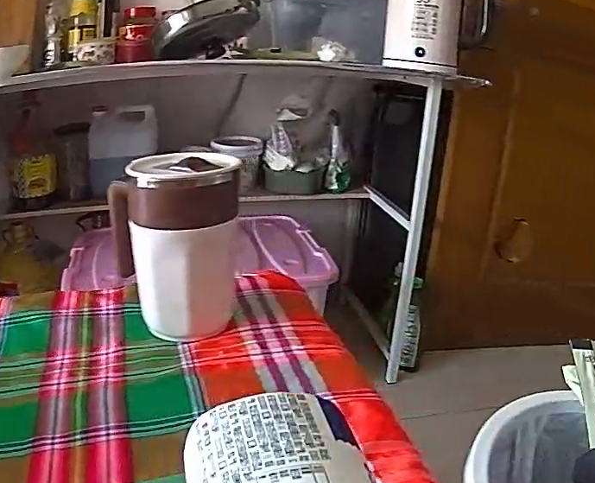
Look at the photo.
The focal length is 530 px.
- distance from camera to the point at column 495, row 170 (mm)?
- 1210 millimetres
- distance from camera to the point at column 527, row 480 (mm)?
- 356 millimetres
- distance from camera to the point at column 40, row 32 (mm)?
- 1121 millimetres
- distance from camera to the point at column 327, row 333 (mm)?
- 431 millimetres
- distance from camera to the point at column 382, row 205 (mm)?
- 1228 millimetres
- distance from camera to the point at column 190, row 72 (mm)?
- 962 millimetres
- Please tell me the depth of the point at column 273, row 93 as seen from the camera. [mm]
- 1351 millimetres
